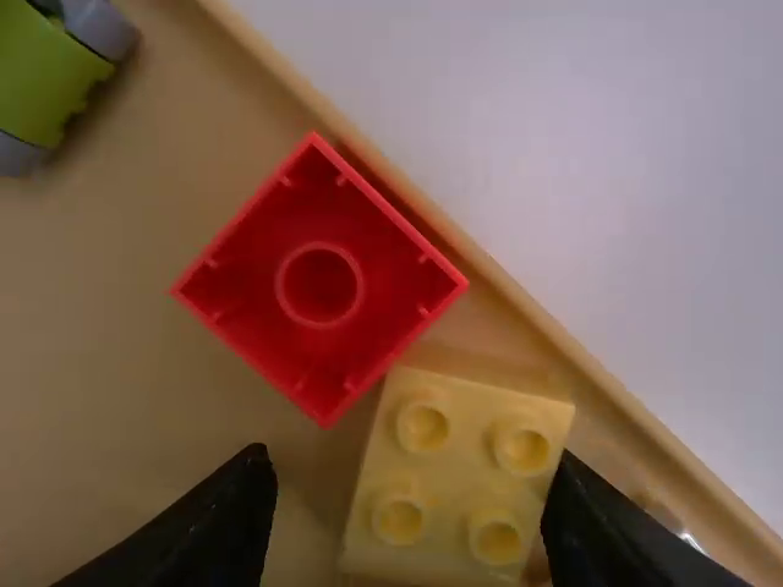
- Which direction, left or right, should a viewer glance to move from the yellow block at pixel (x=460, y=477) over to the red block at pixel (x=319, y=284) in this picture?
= left
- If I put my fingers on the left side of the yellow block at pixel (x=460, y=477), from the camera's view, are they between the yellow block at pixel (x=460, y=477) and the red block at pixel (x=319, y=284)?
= yes
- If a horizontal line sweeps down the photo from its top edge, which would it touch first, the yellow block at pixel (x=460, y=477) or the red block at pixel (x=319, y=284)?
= the red block
